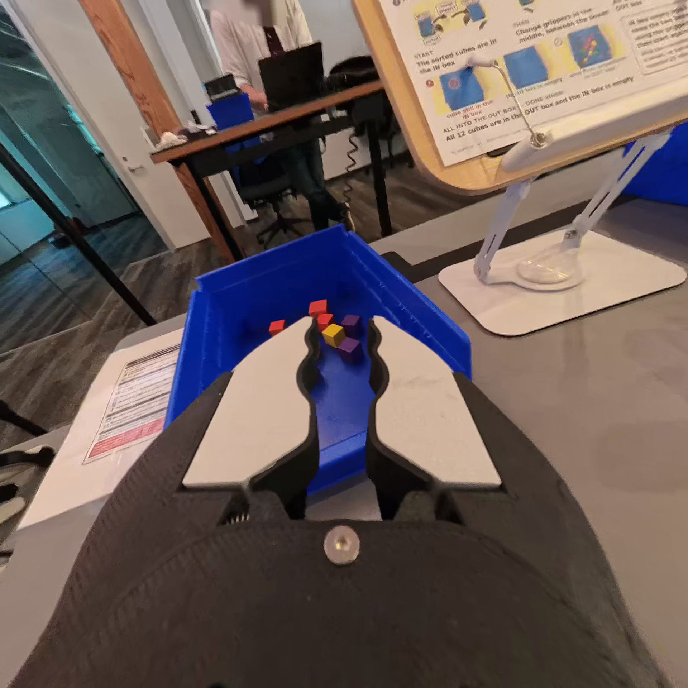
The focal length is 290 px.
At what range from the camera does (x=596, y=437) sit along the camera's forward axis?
223mm

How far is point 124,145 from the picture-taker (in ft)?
9.698

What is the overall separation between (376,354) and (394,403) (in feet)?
0.079

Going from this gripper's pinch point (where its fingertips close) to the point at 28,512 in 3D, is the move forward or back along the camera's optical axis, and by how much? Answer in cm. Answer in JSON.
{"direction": "forward", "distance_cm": 15.7}

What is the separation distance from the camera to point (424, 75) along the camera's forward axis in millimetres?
234

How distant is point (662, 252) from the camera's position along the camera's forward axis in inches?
13.82

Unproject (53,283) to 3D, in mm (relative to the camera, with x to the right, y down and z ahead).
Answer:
(-3771, -788, 3743)

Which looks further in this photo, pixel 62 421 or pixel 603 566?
pixel 62 421

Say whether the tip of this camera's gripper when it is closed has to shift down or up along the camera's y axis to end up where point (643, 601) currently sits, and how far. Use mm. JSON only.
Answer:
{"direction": "down", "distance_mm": 152}

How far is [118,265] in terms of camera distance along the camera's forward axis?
3735 mm

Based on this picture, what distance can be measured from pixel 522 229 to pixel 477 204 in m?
0.145

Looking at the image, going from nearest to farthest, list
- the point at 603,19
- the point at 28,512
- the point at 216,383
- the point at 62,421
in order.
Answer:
1. the point at 216,383
2. the point at 603,19
3. the point at 28,512
4. the point at 62,421

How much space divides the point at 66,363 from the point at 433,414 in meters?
2.985

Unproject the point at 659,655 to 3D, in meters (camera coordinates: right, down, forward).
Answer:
(0.158, 0.156, 0.145)

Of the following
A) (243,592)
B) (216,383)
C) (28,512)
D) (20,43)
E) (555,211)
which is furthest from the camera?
(20,43)

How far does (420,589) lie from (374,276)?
0.994 feet

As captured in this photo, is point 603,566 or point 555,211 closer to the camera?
point 603,566

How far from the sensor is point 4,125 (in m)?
3.595

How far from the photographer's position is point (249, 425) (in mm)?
75

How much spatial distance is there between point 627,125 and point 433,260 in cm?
25.5

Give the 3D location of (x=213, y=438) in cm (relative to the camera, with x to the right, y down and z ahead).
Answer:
(-3.2, 2.3, 7.2)

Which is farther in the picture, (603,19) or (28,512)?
(28,512)

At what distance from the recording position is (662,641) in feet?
0.484

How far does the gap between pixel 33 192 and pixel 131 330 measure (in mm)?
1371

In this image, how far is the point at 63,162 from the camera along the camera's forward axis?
4.045 metres

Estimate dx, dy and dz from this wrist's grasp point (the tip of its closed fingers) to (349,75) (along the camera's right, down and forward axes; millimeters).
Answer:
(27, -1210, 1167)

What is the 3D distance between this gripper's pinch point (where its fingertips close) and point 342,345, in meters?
0.192
